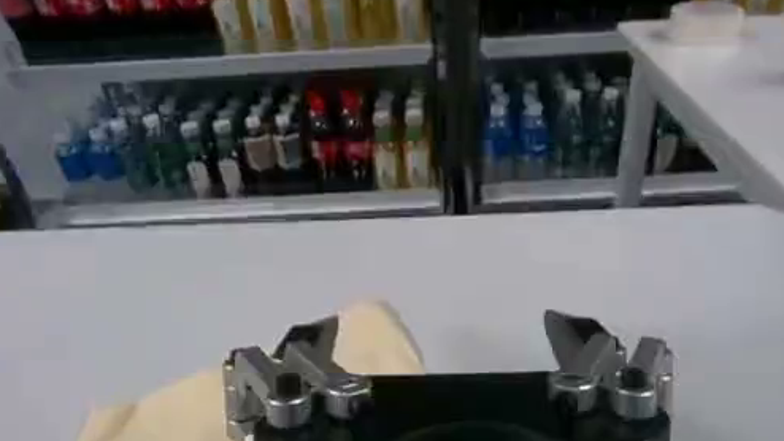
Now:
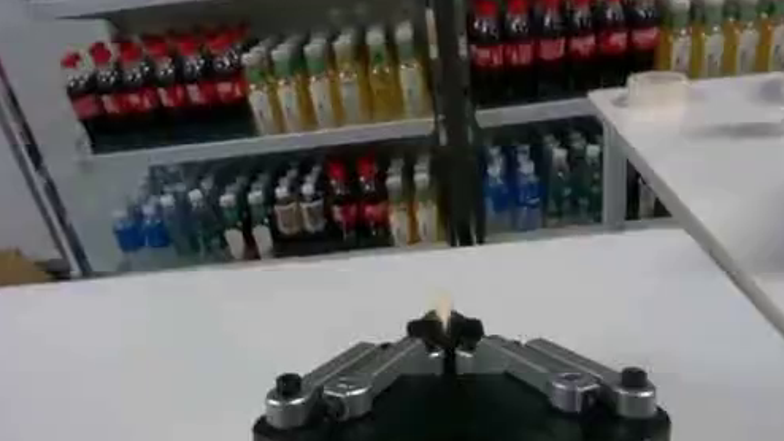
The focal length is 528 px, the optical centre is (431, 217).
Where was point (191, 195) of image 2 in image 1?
[146, 121]
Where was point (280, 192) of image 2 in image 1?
[250, 122]
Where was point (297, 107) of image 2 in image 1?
[271, 21]
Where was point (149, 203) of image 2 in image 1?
[98, 127]
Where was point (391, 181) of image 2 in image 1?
[378, 117]
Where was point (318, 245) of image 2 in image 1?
[293, 184]
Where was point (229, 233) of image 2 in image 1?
[191, 167]
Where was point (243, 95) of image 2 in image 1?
[206, 3]
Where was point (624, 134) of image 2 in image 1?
[669, 75]
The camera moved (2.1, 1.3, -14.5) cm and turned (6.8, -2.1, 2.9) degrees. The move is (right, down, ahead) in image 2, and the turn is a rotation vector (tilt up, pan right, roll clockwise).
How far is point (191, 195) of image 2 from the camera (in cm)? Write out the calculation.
In image 1: (146, 121)
Lens distortion: small
Corrected for the turn = (146, 121) rotated by (-6.8, 2.1, -2.9) degrees = (171, 199)
Shift in x = 171 - 191 = -20 px
Pixels from centre = 171 - 431 = -260 px
Depth = (focal length * move right - pixels from centre * move ahead) / shift = (528 * 2.1 - (-260) * (-14.5)) / (-20) = (1108.8 - 3770) / (-20) = -2661.2 / (-20) = 133.1 cm
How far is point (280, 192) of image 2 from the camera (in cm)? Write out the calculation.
In image 1: (250, 122)
Lens distortion: small
Corrected for the turn = (250, 122) rotated by (-6.8, 2.1, -2.9) degrees = (271, 195)
Shift in x = 271 - 280 = -9 px, too small to triangulate
Depth: about 133.2 cm
